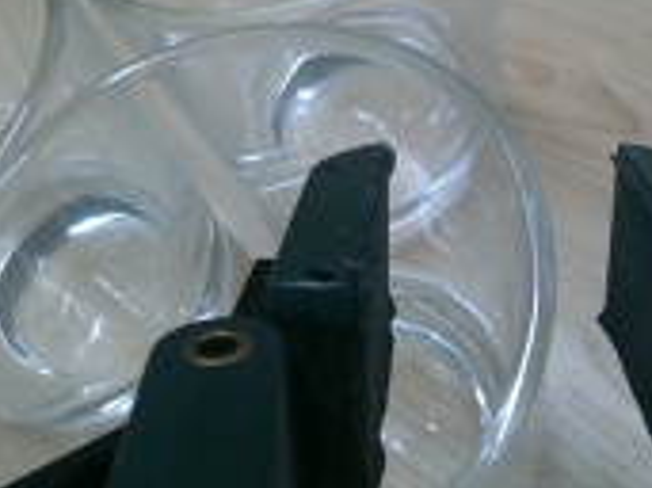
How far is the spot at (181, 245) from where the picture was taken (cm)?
18.1 cm
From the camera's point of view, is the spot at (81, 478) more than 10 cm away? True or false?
false
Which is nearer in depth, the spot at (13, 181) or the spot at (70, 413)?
the spot at (13, 181)
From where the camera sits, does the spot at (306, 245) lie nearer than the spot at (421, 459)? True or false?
true
